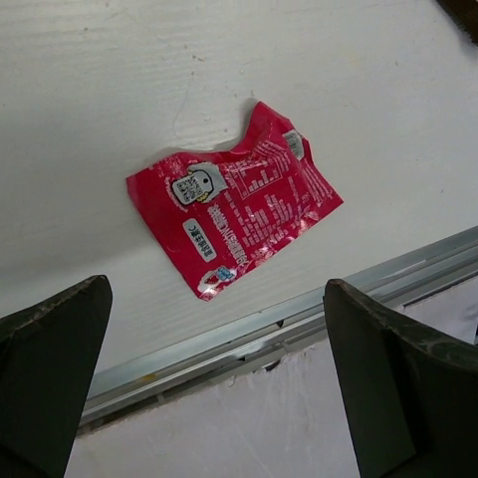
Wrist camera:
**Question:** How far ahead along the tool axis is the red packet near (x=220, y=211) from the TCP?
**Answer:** about 0.065 m

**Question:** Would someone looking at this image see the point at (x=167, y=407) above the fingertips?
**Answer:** nope

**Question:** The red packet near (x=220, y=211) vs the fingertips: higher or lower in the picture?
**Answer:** higher

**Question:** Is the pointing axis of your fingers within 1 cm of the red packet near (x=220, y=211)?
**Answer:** nope

